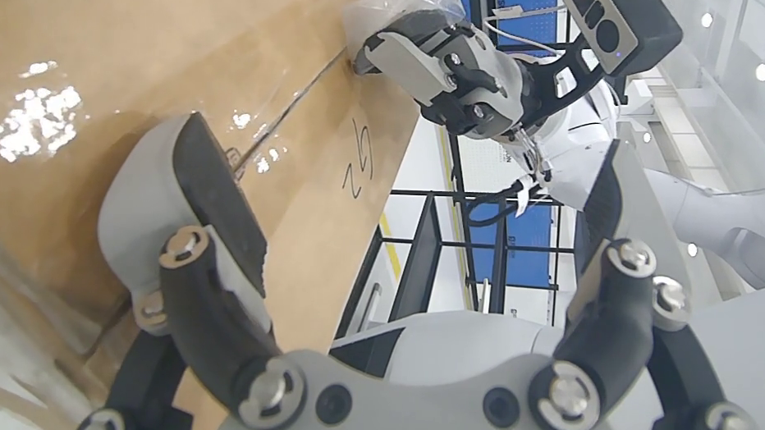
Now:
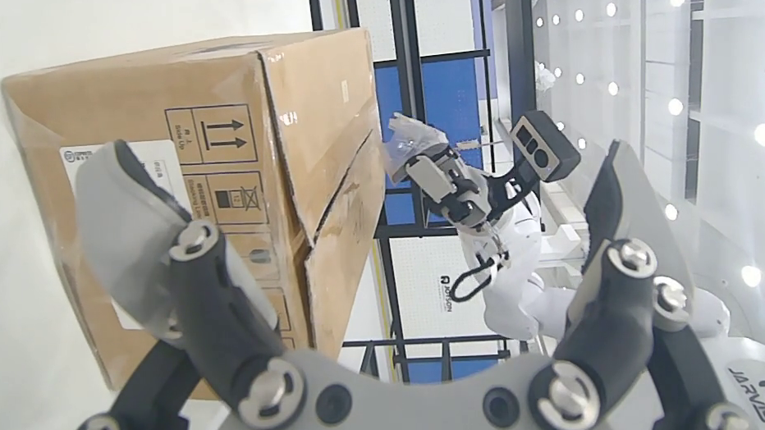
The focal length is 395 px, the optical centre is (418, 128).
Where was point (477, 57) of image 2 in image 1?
out of view
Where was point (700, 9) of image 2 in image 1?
out of view
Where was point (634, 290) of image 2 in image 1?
on the gripper
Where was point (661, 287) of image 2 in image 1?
on the gripper
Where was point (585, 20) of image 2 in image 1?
out of view
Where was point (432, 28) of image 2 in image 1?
out of view
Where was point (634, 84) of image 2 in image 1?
out of view
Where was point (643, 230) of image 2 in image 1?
on the gripper
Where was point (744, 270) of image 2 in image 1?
out of view
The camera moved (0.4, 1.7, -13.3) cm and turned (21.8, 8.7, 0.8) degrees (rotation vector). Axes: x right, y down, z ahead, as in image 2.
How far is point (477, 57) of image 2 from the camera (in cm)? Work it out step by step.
Match in image 1: out of view, so can't triangulate
Estimated depth ≈ 320.0 cm
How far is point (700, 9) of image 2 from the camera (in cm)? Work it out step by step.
Match in image 1: out of view, so can't triangulate
Estimated depth ≈ 439.7 cm
